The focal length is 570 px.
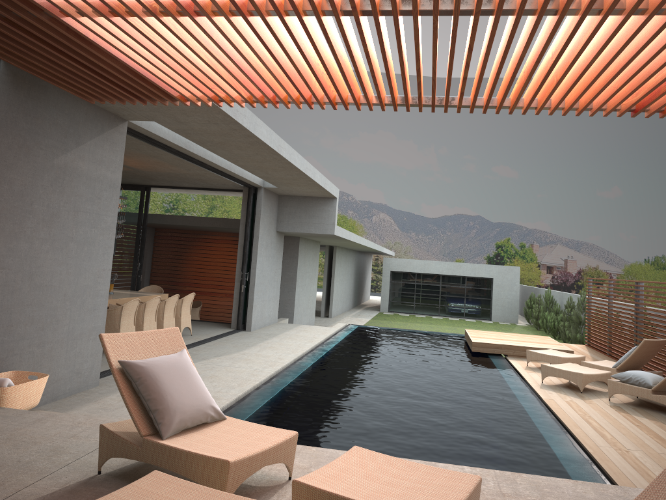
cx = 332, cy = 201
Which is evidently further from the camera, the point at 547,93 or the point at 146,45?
the point at 547,93

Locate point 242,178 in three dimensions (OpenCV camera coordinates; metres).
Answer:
(-1.87, -0.49, 11.91)

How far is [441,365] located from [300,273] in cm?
796

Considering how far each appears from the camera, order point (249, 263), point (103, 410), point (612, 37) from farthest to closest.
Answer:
point (249, 263), point (103, 410), point (612, 37)

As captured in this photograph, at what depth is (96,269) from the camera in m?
6.76

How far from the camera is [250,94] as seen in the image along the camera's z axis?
5012 mm

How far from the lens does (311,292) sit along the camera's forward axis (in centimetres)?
1929

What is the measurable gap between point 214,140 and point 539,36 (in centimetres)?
543

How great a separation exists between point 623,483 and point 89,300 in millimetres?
5704

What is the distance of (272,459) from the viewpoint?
3.41 meters

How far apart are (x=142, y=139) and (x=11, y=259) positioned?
3214mm

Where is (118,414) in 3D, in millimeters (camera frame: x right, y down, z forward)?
(-2173, 2148, 5811)

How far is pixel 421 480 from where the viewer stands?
3035 mm

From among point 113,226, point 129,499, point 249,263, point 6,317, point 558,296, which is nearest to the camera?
point 129,499

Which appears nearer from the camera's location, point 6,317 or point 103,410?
point 6,317

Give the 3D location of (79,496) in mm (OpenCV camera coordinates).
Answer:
(-1399, 1626, 3173)

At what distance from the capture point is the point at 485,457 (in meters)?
5.30

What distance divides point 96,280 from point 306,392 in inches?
116

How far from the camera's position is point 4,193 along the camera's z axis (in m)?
5.25

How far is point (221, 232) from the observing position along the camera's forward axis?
17951 mm

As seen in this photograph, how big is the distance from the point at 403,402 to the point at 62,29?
5.66 metres

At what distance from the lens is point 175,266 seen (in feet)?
65.6
